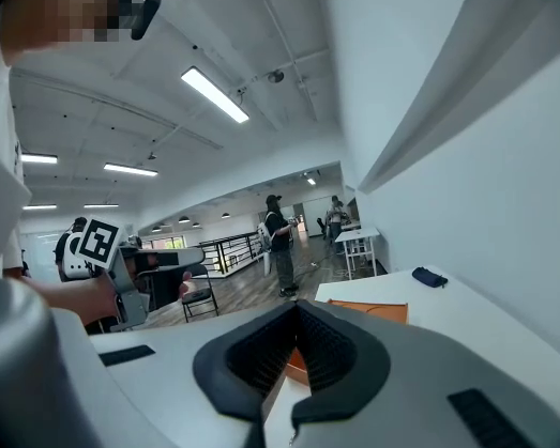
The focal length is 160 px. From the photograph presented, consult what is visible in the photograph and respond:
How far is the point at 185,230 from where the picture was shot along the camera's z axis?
564.4 centimetres

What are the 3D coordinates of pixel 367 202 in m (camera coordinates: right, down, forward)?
(1.563, -0.385, 2.614)

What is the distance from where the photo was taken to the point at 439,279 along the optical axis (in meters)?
0.427

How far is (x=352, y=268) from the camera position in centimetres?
282.4

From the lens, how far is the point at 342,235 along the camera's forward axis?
2.409m

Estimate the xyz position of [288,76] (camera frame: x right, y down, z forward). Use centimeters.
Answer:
(6.9, -218.7, 188.7)

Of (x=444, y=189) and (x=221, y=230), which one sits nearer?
(x=444, y=189)

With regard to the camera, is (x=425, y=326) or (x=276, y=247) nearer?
(x=425, y=326)

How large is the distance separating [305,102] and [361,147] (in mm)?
1790

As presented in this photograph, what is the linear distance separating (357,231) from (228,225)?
3.882 metres

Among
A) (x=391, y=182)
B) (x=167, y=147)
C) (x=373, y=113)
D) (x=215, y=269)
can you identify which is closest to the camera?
(x=373, y=113)

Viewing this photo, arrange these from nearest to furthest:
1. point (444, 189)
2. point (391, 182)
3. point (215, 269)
point (444, 189)
point (391, 182)
point (215, 269)

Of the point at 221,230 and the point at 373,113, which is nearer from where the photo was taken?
the point at 373,113

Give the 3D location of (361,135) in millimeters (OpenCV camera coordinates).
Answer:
(815, -917, 1395)

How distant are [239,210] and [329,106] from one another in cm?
366.5

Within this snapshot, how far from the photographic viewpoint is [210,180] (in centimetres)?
398.4

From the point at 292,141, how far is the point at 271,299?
10.051ft

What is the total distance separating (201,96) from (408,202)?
3.238 metres

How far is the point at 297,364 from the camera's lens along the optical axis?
340mm

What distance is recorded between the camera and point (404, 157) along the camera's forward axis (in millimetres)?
917

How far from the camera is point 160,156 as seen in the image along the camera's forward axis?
372.1 cm

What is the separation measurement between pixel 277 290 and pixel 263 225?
1.233 m

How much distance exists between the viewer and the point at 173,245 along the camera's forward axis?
5.290 m
